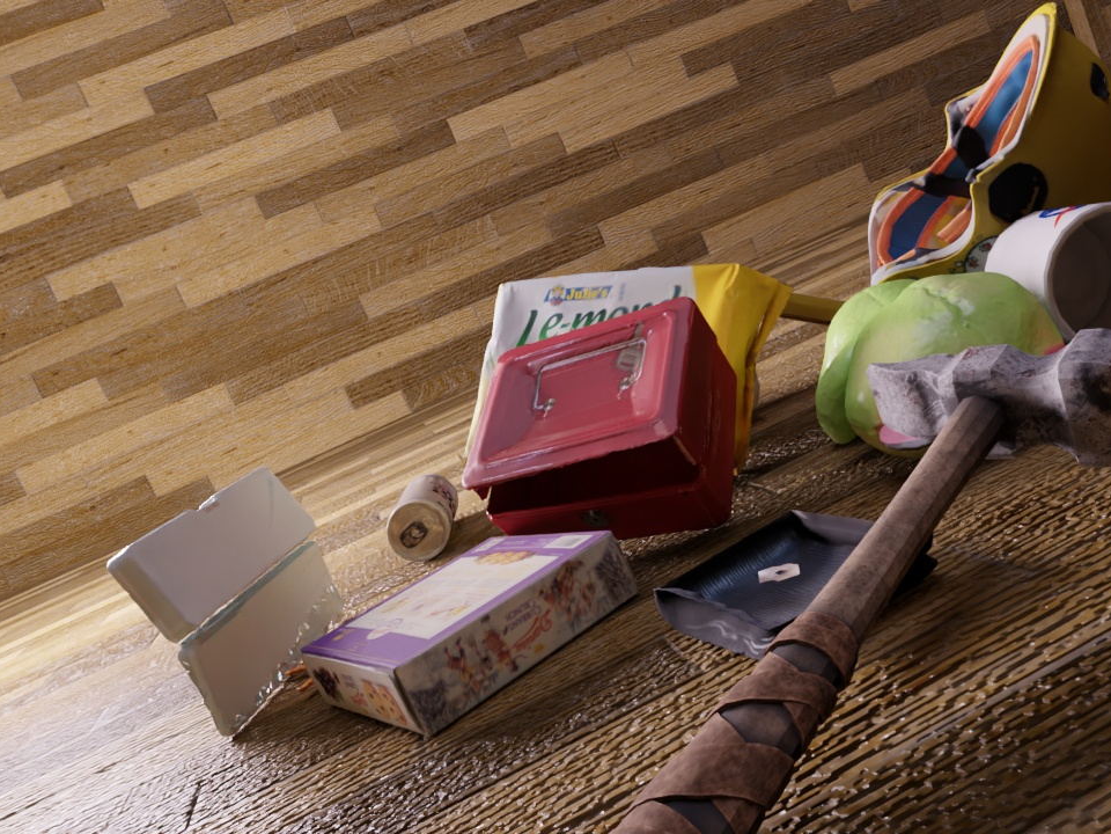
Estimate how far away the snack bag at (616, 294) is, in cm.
79.6
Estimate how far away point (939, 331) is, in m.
0.584
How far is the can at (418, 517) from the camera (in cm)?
96.1
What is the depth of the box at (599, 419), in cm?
68.1
